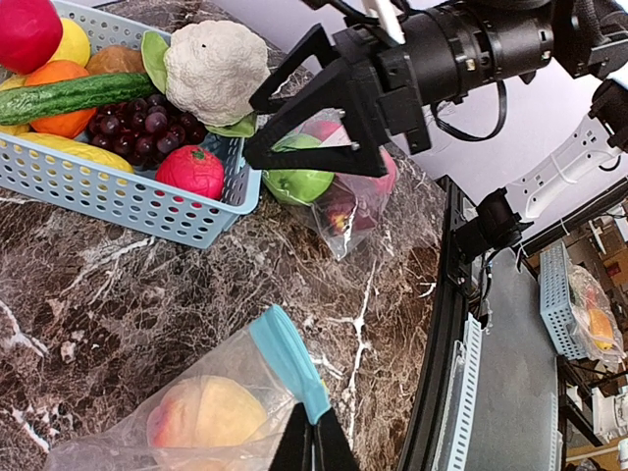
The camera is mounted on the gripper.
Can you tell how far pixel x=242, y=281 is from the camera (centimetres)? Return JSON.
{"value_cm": 31.5}
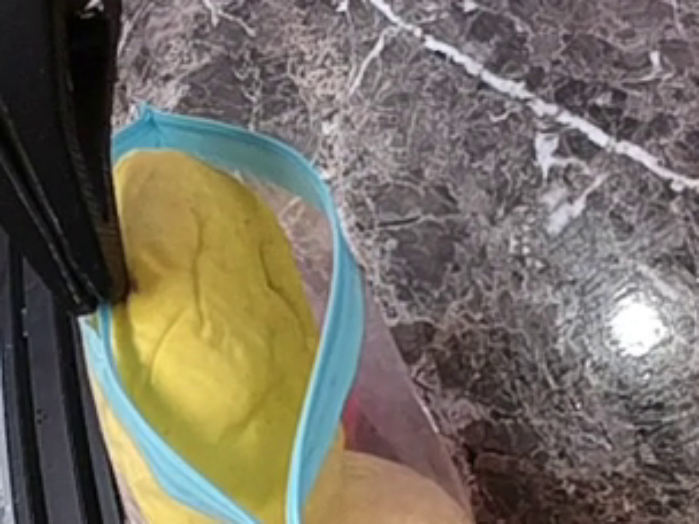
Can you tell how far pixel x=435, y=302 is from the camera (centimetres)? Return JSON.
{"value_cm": 26.1}
